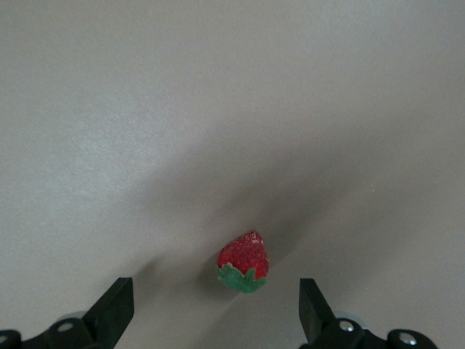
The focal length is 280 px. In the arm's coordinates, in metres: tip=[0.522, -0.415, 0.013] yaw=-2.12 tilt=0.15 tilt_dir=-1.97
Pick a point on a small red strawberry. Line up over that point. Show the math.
Small red strawberry: pixel (243, 262)
Spot straight below the gripper: (215, 277)
Gap right in the image: about 0.015 m
Gap up in the image: about 0.013 m
Image right, in the arm's axes = (cos(yaw), sin(yaw)) = (cos(-2.12), sin(-2.12)) = (-0.522, -0.853)
Image up, in the arm's axes = (-sin(yaw), cos(yaw)) = (0.853, -0.522)
Move = gap right * image right + gap up * image up = 0.015 * (-0.522, -0.853) + 0.013 * (0.853, -0.522) = (0.003, -0.020) m
Goal = tip + move = (0.522, -0.415) + (0.003, -0.020) = (0.525, -0.435) m
Distance to move = sqrt(0.003^2 + (-0.020)^2) = 0.02022 m
Lined up to begin with (within 0.02 m)? 0.02022 >= 0.02, so no
